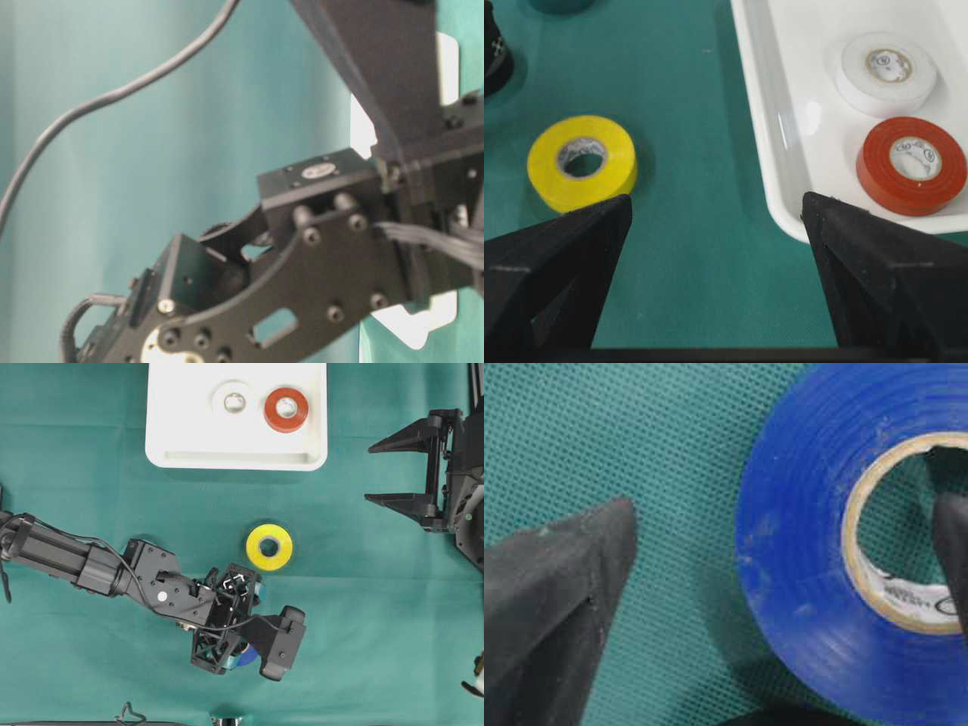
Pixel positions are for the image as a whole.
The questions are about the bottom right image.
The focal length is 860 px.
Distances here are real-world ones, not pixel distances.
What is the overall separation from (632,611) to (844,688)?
0.048 meters

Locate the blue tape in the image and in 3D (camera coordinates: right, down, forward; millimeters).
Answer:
(905, 378), at (32, -29, 152)

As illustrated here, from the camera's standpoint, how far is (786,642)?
0.167 m

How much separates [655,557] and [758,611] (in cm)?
2.9

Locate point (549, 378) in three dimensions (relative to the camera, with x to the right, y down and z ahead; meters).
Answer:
(-0.035, -0.033, 0.176)

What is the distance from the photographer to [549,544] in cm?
13.4

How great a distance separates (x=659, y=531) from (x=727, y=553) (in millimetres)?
15

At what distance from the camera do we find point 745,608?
185 millimetres

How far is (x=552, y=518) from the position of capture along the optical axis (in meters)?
0.183

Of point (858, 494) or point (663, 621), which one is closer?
point (858, 494)

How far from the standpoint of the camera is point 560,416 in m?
0.177

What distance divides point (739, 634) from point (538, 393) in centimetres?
6.4

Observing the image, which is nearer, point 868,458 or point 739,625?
point 868,458

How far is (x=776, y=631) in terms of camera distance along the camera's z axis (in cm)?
16.6

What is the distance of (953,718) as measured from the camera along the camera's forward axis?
0.167 meters

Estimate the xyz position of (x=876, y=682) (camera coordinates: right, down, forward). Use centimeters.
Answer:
(2.9, 2.6, 16.7)

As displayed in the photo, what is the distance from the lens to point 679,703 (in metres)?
0.192
